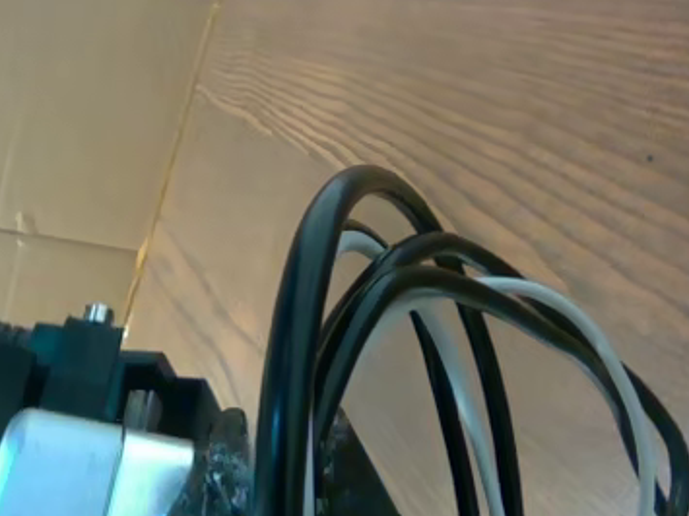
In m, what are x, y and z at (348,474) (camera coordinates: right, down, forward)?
(0.000, 0.026, 0.077)

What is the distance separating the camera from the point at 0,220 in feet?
2.674

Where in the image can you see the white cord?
(604, 344)

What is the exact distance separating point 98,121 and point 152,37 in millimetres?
136

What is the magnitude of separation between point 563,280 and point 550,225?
0.101 ft

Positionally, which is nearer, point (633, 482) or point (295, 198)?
point (633, 482)

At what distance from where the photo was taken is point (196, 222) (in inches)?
30.49

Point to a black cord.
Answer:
[292,321]

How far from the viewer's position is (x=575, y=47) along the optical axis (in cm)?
35.2

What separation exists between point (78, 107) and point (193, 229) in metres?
0.237

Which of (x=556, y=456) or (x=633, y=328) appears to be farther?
(x=556, y=456)

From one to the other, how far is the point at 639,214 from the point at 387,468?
224 mm

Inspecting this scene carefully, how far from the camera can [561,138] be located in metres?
0.351

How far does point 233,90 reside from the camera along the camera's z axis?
74.4cm

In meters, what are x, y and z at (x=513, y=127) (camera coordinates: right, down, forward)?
(0.097, -0.077, 0.379)

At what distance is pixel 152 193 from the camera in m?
0.901

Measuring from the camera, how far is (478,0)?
1.378 ft

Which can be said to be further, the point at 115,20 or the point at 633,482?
the point at 115,20

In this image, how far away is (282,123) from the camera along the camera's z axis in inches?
24.51
